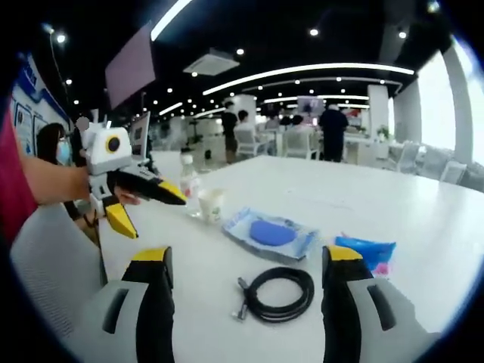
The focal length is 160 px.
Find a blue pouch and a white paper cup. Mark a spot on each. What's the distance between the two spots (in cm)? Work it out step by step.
Blue pouch: at (370, 249), depth ≈ 20.3 cm
White paper cup: at (210, 217), depth ≈ 39.0 cm
Gap in the image plane ≈ 31.6 cm
Depth gap = 39.0 - 20.3 = 18.7 cm
Distance = √(gap in the image plane² + depth gap²) = √(31.6² + 18.7²) = 36.7 cm
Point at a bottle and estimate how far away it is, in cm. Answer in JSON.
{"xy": [189, 181], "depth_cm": 41.8}
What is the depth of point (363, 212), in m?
0.366
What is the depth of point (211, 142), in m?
4.850
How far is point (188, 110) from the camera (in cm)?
487.3
